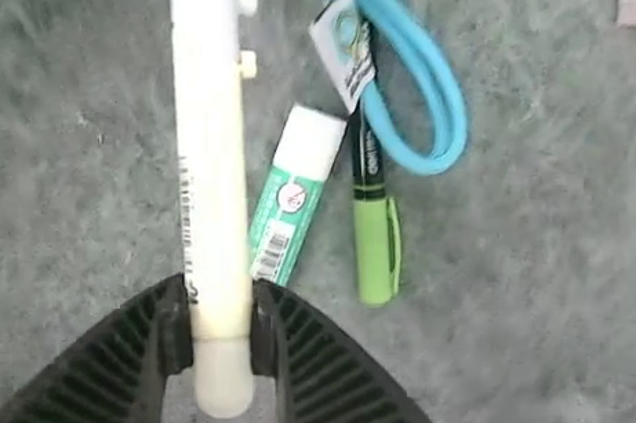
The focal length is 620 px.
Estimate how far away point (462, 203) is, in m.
0.237
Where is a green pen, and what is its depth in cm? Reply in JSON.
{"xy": [373, 205], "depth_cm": 22.3}
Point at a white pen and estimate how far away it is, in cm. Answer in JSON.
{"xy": [207, 102], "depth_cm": 12.5}
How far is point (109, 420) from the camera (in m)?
0.091
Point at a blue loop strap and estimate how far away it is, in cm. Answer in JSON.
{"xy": [415, 70], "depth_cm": 21.8}
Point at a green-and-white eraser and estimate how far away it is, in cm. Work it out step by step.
Location: (294, 197)
Endpoints: (264, 186), (316, 204)
Apparent span = sqrt((316 - 264)**2 + (204 - 186)**2) = 55 px
True span ~ 1.9 cm
Distance from the camera = focal length * true span / apparent span = 620 * 1.9 / 55 = 21.4 cm
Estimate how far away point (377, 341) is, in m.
0.244
